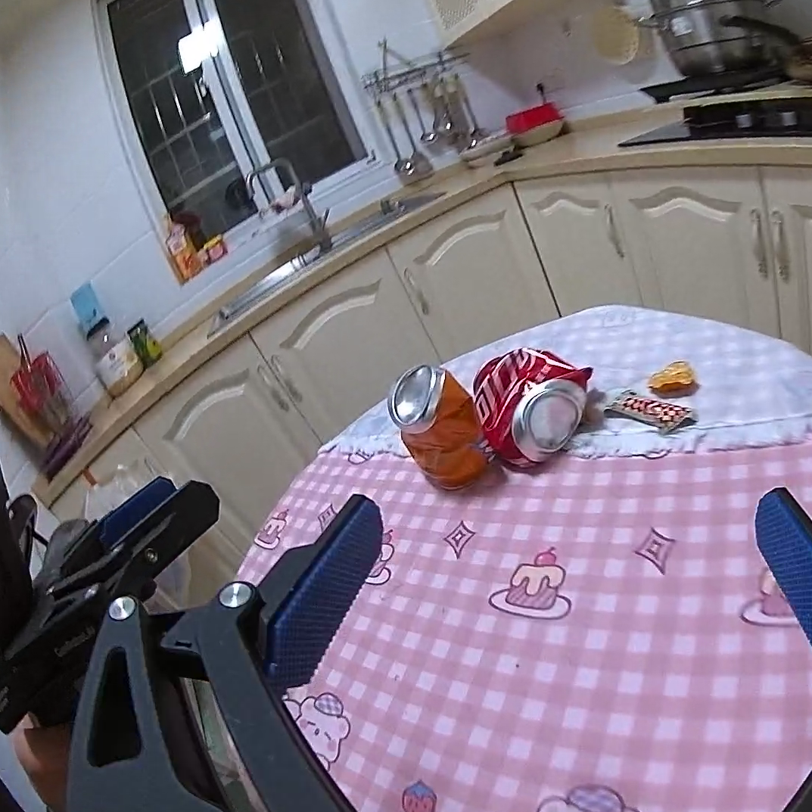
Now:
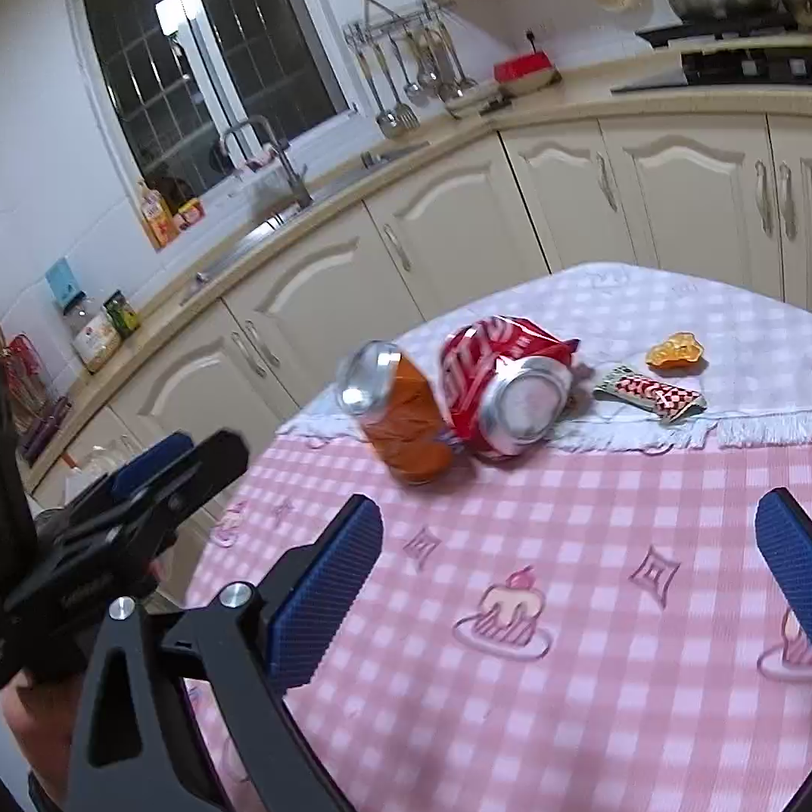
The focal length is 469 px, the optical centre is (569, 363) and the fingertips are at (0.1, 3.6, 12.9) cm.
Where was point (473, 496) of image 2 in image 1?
[504, 495]
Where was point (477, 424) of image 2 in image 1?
[508, 435]
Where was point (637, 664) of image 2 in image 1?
[642, 618]
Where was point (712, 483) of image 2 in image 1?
[702, 477]
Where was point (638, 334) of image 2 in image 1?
[641, 364]
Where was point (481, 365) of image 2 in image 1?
[510, 389]
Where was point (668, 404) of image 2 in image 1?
[666, 418]
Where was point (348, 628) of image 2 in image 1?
[392, 607]
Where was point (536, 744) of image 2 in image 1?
[559, 687]
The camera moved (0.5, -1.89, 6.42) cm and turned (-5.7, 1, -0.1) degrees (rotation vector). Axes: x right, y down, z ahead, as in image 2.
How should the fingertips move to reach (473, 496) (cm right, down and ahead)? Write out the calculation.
Match in image 1: (504, 495)
Lens distortion: small
Without the rotation = (504, 495) rotated by (5.7, -1, 0.1) degrees = (497, 446)
Disparity in y = 446 − 496 = -50 px
Pixels from centre = 446 − 363 = 83 px
Depth = (focal length × move down − pixels from centre × move ahead) / disparity = (469 × (-1.89) − 83 × 6.42) / (-50) = (-886.41 − 532.86) / (-50) = -1419.27 / (-50) = 28.4 cm
Right of the camera ≈ -6.1 cm
Down from the camera ≈ 8.4 cm
Offset = (right, down, depth) − fingertips = (-6.1, 8.4, 28.4) − (0.1, 3.6, 12.9) = (-6.2, 4.8, 15.5) cm
Between the fingers? no
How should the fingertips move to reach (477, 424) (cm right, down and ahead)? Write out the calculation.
Match in image 1: (508, 435)
Lens distortion: small
Without the rotation = (508, 435) rotated by (5.7, -1, 0.1) degrees = (500, 388)
Disparity in y = 388 − 424 = -36 px
Pixels from centre = 388 − 363 = 25 px
Depth = (focal length × move down − pixels from centre × move ahead) / disparity = (469 × (-1.89) − 25 × 6.42) / (-36) = (-886.41 − 160.5) / (-36) = -1046.91 / (-36) = 29.1 cm
Right of the camera ≈ -5.9 cm
Down from the camera ≈ 3.9 cm
Offset = (right, down, depth) − fingertips = (-5.9, 3.9, 29.1) − (0.1, 3.6, 12.9) = (-6.0, 0.3, 16.2) cm
Between the fingers? no
